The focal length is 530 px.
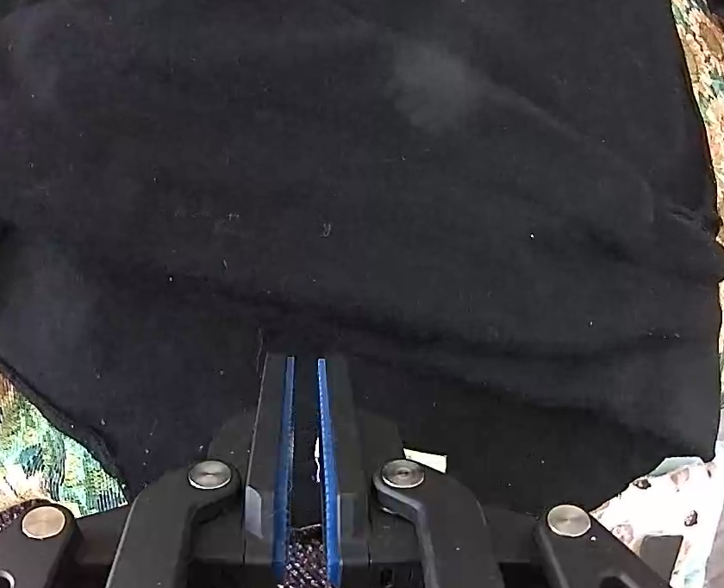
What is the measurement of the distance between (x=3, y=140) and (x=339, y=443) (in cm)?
15.1

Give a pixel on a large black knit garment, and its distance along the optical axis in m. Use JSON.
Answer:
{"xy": [310, 92], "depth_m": 0.193}

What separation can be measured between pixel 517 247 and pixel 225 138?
0.126m

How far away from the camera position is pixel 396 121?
0.672 ft

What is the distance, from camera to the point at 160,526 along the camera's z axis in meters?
0.070

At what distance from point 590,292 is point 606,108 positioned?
110mm

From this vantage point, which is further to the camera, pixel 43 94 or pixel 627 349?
pixel 627 349

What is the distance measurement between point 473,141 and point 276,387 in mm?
149

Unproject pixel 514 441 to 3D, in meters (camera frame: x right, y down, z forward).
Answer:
(0.069, 0.066, 0.225)

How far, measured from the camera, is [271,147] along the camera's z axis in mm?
183

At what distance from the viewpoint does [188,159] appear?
172mm

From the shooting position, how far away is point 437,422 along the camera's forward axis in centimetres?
20.9

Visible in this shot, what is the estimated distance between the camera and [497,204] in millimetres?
215

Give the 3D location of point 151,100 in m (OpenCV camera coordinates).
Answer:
(-0.074, -0.067, 0.168)

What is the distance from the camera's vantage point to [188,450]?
16.6 cm

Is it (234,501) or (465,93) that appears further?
(465,93)

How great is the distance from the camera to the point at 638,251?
9.84 inches

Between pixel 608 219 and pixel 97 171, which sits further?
pixel 608 219
